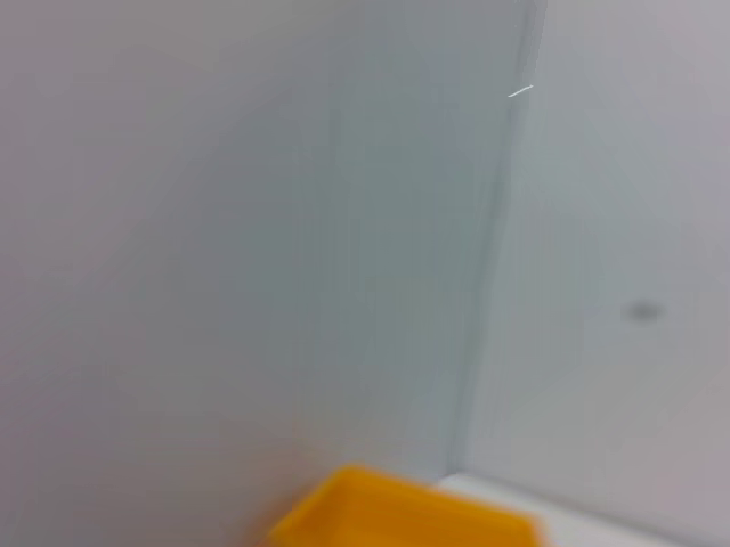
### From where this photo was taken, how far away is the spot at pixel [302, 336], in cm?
I'd estimate 56.5 cm.

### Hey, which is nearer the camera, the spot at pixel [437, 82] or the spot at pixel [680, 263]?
Closer: the spot at pixel [437, 82]

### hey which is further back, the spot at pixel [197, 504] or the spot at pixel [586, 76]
It's the spot at pixel [586, 76].

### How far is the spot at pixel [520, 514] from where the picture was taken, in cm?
The depth is 60.9 cm.

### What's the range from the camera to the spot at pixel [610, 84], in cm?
Close to 83.8 cm.

